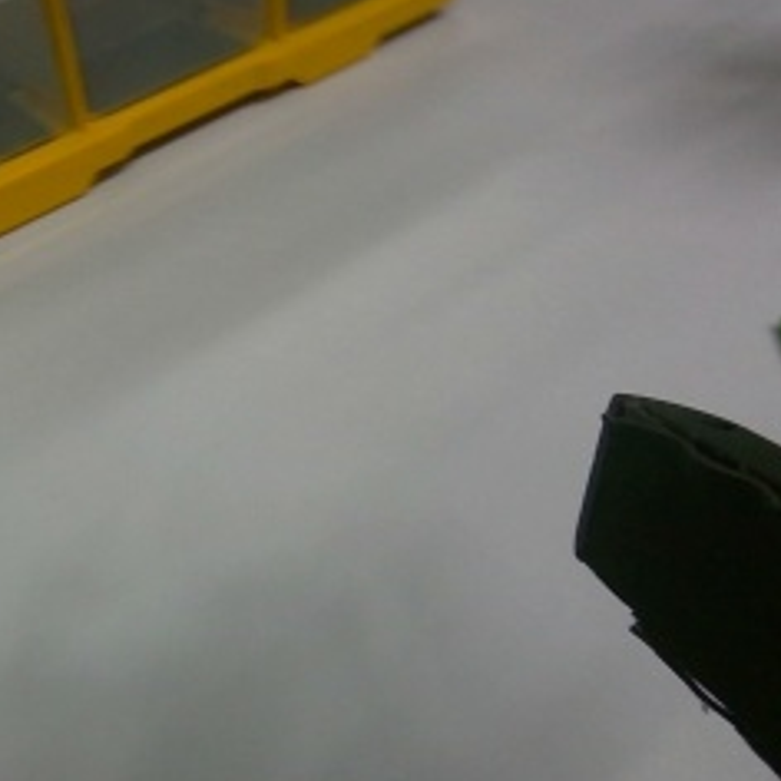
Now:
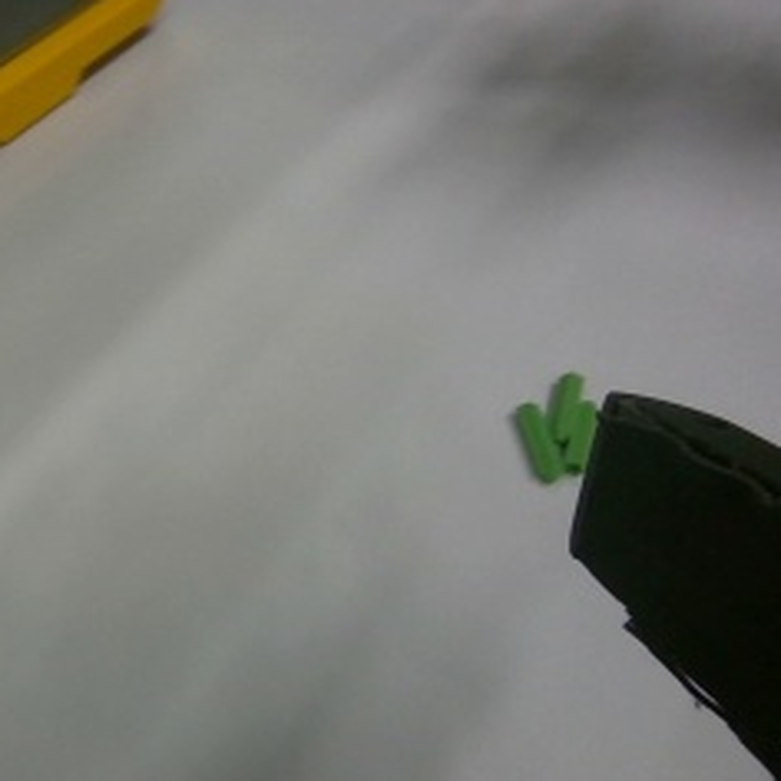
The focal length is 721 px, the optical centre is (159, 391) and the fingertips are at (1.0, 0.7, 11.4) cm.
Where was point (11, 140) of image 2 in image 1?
[313, 83]
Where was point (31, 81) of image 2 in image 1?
[338, 36]
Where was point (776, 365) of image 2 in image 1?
out of view
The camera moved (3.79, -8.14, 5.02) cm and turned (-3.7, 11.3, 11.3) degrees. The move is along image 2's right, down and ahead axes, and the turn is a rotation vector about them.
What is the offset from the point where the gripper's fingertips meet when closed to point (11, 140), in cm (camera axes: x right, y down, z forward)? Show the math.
Match in image 1: (313, 83)
Lens distortion: small
With the camera's turn undone = (313, 83) rotated by (3.7, -11.3, -11.3) degrees = (103, 20)
Disparity in y = 20 - 140 = -120 px
Pixels from centre = 20 - 391 = -371 px
Depth = (focal length * move down - pixels from centre * move ahead) / disparity = (721 * (-8.14) - (-371) * 5.02) / (-120) = (-5868.94 - (-1862.42)) / (-120) = -4006.52 / (-120) = 33.4 cm
Right of the camera = (x - centre x) * depth / focal length = (11 - 159) * 33.4 / 721 = -6.9 cm
Down from the camera = (y - centre y) * depth / focal length = (140 - 391) * 33.4 / 721 = -11.6 cm
From the fingertips = (right, down, depth) - fingertips = (-6.9, -11.6, 33.4) - (1.0, 0.7, 11.4) = (-7.9, -12.3, 22.0) cm
Between the fingers? no
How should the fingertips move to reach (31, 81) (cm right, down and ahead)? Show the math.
Match in image 1: (338, 36)
Lens distortion: small
With the camera's turn undone = (338, 36) rotated by (3.7, -11.3, -11.3) degrees = (119, -31)
Disparity in y = -31 - 81 = -112 px
Pixels from centre = -31 - 391 = -422 px
Depth = (focal length * move down - pixels from centre * move ahead) / disparity = (721 * (-8.14) - (-422) * 5.02) / (-112) = (-5868.94 - (-2118.44)) / (-112) = -3750.5 / (-112) = 33.5 cm
Right of the camera = (x - centre x) * depth / focal length = (31 - 159) * 33.5 / 721 = -5.9 cm
Down from the camera = (y - centre y) * depth / focal length = (81 - 391) * 33.5 / 721 = -14.4 cm
From the fingertips = (right, down, depth) - fingertips = (-5.9, -14.4, 33.5) - (1.0, 0.7, 11.4) = (-6.9, -15.1, 22.1) cm
Between the fingers? no
